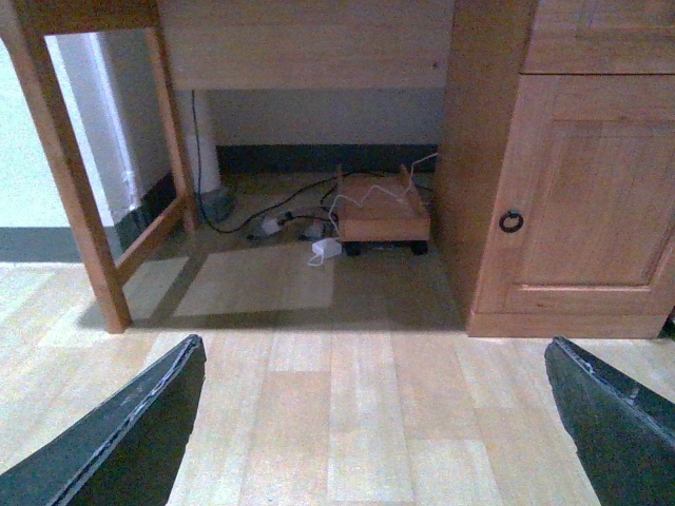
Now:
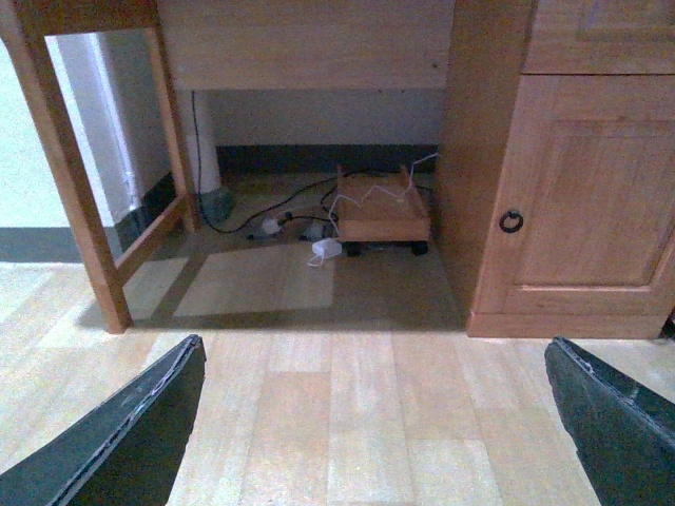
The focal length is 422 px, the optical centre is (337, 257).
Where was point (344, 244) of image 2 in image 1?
[344, 243]
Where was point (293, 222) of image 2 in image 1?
[293, 222]
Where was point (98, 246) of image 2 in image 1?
[98, 245]
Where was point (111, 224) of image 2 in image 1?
[111, 223]
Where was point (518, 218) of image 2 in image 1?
[518, 218]
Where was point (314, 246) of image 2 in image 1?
[314, 245]
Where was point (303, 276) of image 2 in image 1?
[303, 276]
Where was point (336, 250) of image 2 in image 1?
[336, 250]
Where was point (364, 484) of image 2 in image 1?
[364, 484]
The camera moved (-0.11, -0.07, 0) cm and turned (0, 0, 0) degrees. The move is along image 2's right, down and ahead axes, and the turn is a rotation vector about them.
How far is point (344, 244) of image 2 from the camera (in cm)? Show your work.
Match in image 1: (344, 243)
Lens distortion: small
With the camera's turn undone = (344, 243) rotated by (0, 0, 0) degrees = (344, 243)
Disparity in y = 243 - 244 = -1 px, too small to triangulate
Depth ≈ 124.6 cm
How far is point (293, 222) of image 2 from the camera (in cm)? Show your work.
Match in image 1: (293, 222)
Lens distortion: small
With the camera's turn undone = (293, 222) rotated by (0, 0, 0) degrees = (293, 222)
Disparity in x = 293 - 293 = 0 px, too small to triangulate
Depth ≈ 138.0 cm
